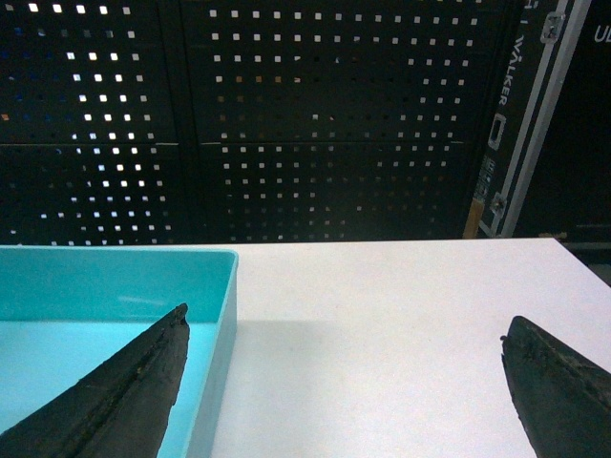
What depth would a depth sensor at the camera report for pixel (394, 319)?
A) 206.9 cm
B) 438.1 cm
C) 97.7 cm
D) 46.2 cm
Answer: D
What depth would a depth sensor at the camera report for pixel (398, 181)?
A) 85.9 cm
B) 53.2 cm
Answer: A
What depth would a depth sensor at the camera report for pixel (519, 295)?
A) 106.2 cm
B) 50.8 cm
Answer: B
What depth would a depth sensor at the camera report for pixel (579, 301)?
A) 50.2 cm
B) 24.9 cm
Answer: A
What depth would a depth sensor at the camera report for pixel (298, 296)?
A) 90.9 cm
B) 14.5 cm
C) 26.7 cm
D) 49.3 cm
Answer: D
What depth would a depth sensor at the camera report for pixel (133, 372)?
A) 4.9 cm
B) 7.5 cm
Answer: B
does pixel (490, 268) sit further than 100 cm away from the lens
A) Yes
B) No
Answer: B
